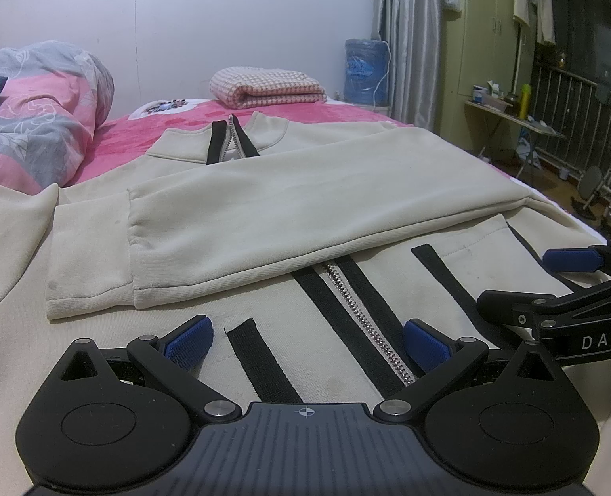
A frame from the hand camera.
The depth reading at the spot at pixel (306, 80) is 63.1cm.
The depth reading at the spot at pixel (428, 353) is 10.9cm.
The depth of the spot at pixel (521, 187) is 23.1cm.
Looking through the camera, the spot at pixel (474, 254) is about 19.2cm away.
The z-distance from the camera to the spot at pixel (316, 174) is 27.4cm.
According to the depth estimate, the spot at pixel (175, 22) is 102.7cm from the camera.
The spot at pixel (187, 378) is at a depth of 7.2cm.
